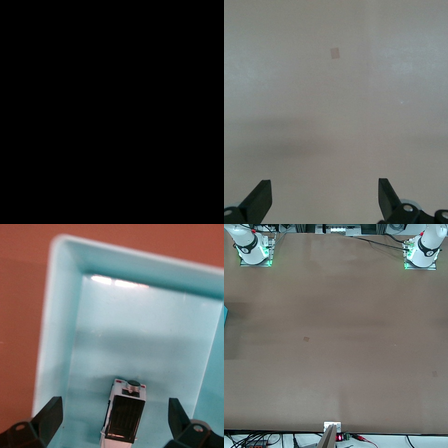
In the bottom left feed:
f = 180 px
Is the jeep at 124,415 less than 160 mm from where the fingers end? Format: JSON -> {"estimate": true}
